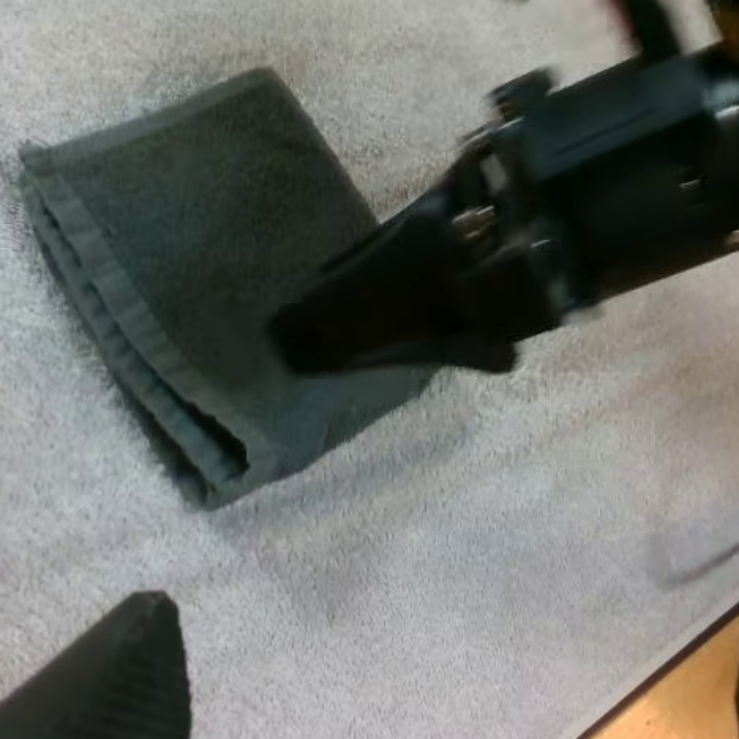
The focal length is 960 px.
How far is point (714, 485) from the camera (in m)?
0.54
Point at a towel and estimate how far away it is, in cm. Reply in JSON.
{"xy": [201, 237], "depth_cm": 39.6}
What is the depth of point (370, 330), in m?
0.27
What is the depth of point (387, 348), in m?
0.27
